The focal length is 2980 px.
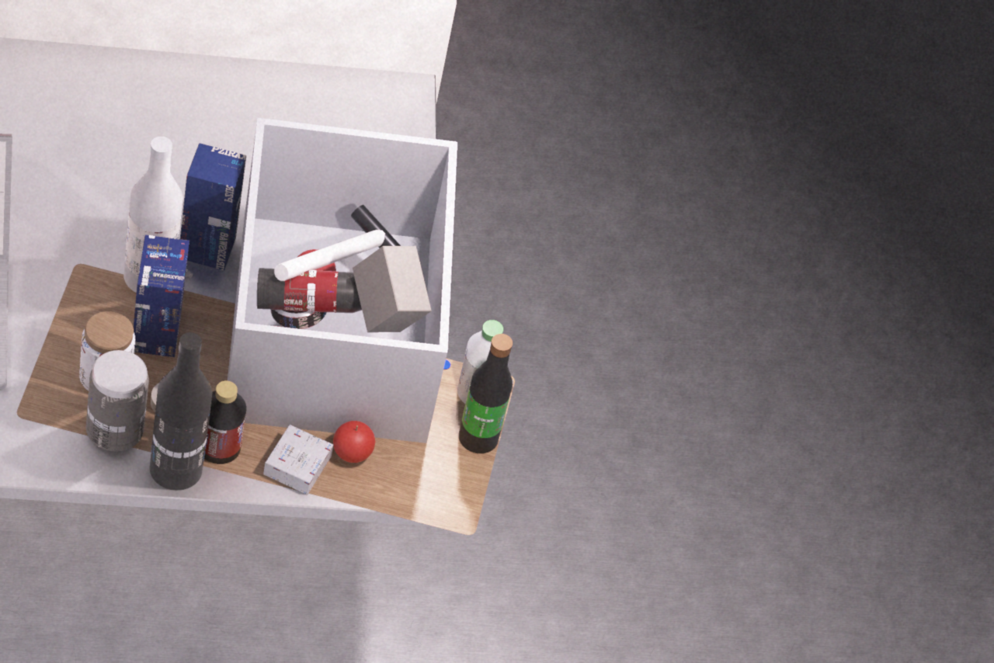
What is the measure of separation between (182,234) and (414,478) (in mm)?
523

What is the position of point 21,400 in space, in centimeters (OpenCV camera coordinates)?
(-68.9, 10.1, 431.5)

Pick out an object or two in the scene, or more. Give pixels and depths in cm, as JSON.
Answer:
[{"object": "jar", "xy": [117, 400], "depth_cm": 418.7}, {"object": "box", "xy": [160, 295], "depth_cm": 429.1}]

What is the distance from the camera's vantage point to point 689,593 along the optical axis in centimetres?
514.4

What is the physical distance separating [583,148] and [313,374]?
1.606 metres

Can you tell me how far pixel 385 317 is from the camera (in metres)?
4.237

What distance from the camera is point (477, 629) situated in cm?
503.4

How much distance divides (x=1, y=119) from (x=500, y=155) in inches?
51.94

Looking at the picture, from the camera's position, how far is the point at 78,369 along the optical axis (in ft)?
14.322

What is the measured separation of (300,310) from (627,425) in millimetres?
1161

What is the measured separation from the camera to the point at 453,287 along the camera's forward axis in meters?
5.484

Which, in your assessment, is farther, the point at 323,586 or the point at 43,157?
the point at 323,586

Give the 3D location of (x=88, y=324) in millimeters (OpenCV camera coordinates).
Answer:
(-586, -9, 4272)

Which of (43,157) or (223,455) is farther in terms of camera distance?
(43,157)

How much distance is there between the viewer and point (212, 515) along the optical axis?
5.095 meters

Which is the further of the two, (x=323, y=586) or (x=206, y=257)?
(x=323, y=586)

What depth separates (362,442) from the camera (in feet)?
14.099

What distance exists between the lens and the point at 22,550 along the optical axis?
4.993 metres
